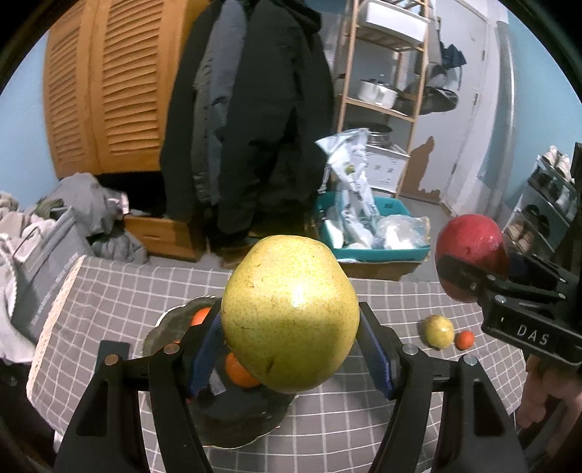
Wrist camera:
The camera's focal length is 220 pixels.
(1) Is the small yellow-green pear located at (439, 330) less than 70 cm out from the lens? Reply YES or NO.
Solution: YES
